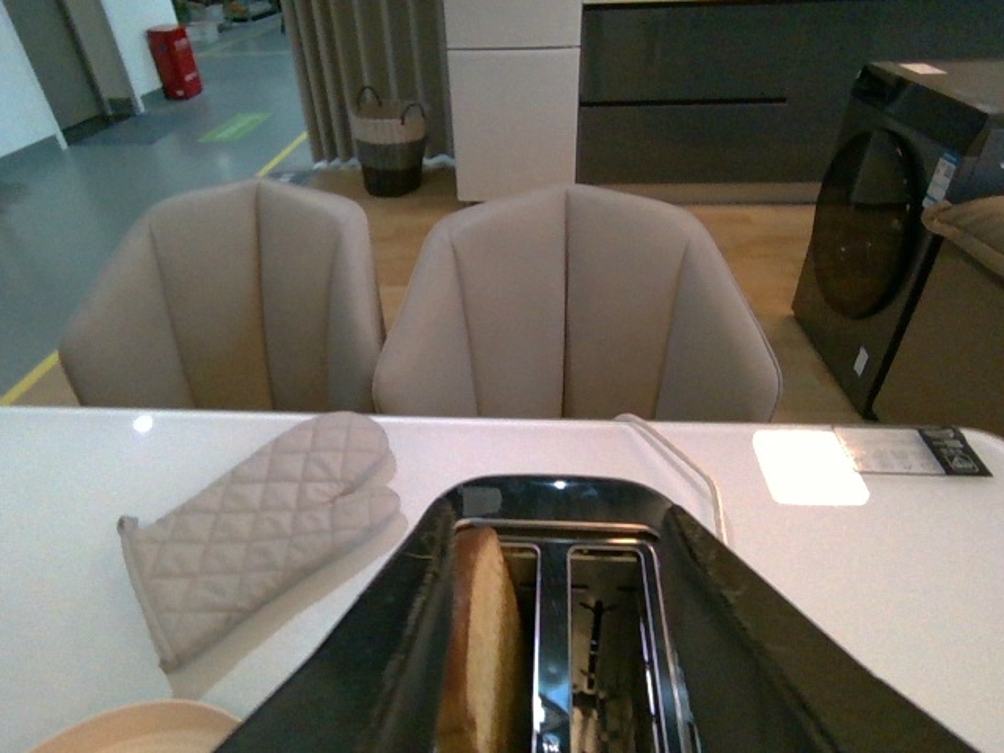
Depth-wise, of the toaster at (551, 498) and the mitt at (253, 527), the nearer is the toaster.
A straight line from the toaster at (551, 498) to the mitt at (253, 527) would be 31.4 centimeters long.
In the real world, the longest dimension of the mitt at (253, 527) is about 24.6 centimeters.
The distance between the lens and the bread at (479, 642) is 25.3 centimeters.
